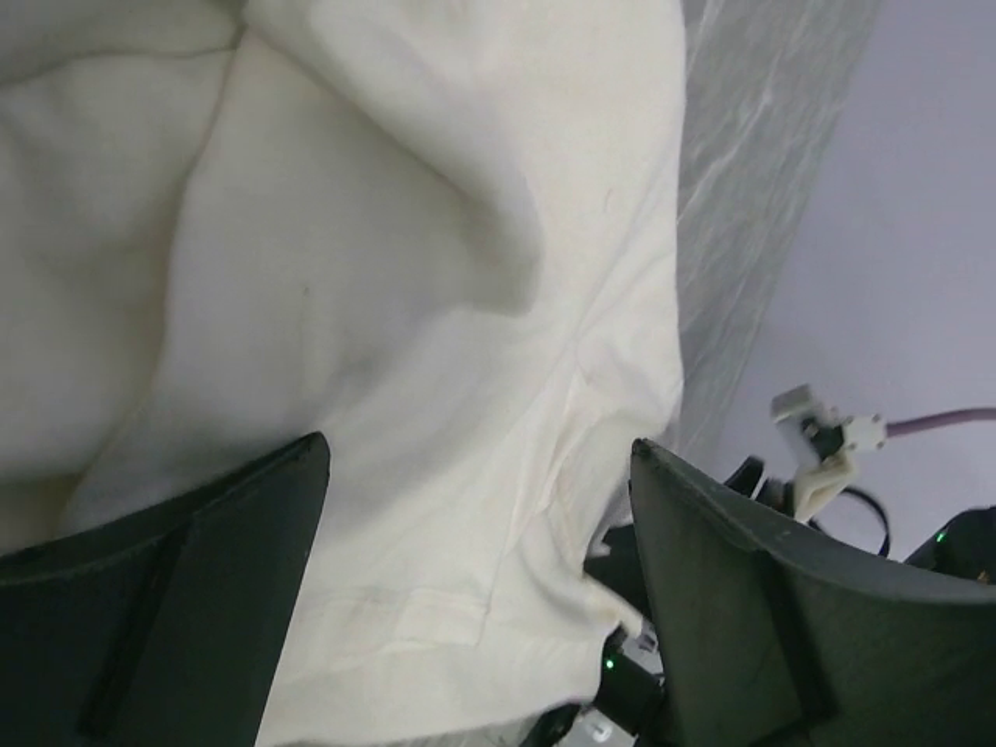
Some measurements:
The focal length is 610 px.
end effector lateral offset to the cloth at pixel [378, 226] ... Left: 2.2 cm.
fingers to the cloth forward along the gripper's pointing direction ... 3.8 cm.
